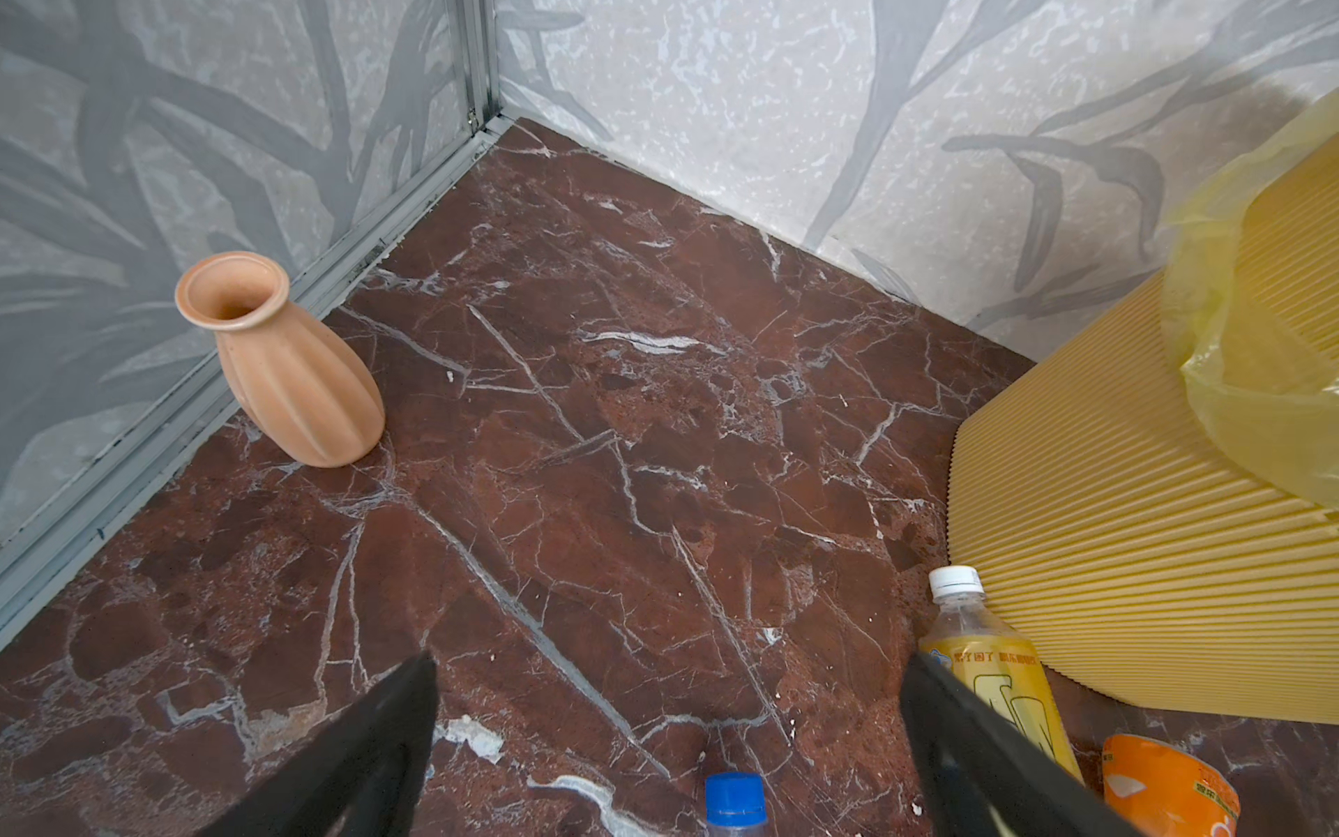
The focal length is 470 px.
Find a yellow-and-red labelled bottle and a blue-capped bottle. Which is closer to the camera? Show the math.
Yellow-and-red labelled bottle: pixel (973, 643), depth ≈ 28.2 cm
Blue-capped bottle: pixel (736, 809), depth ≈ 23.0 cm
Comparison: 23.0 < 28.2
Closer: blue-capped bottle
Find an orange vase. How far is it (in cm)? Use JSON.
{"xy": [304, 388], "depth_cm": 23.0}
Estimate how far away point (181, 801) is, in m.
0.216
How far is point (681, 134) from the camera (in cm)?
48.4
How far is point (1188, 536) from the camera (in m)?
0.227
